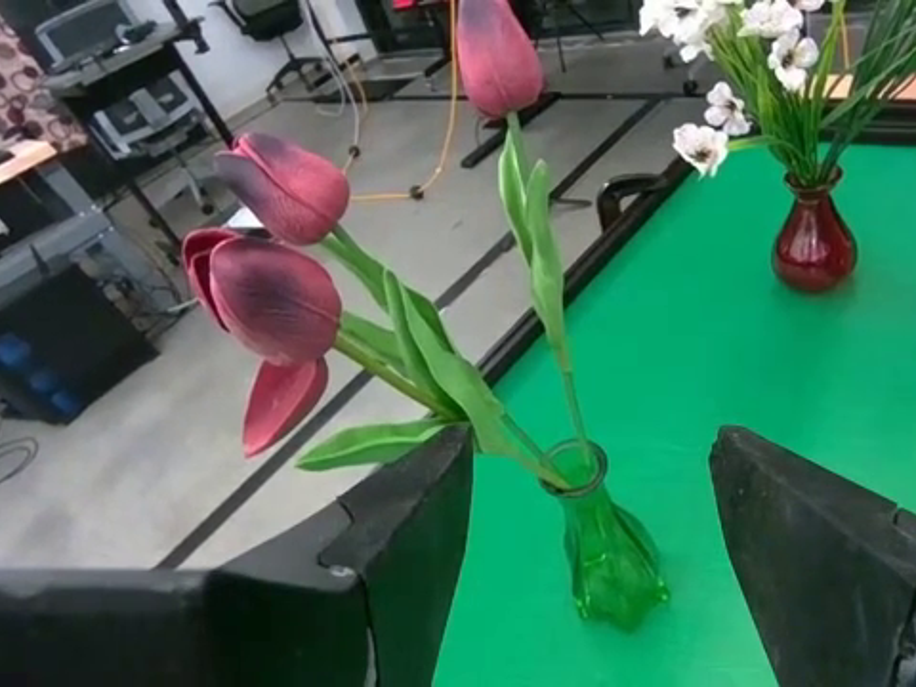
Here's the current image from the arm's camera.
(1) Does reaching the green vase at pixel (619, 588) with the camera take a longer move than reaching the red tulip at pixel (292, 187)?
Solution: yes
(2) Which object has less sideways clearance from the picture's left border, the green vase or the red tulip at pixel (292, 187)?
Solution: the red tulip
(3) Moving the green vase away from the photo's centre by pulling: which side is the puller on, right or left?
Solution: right
(4) Cutting a taut straight cable from the camera to each object, which object, the green vase or the maroon tulip at pixel (262, 287), gets the longer cable?
Solution: the green vase
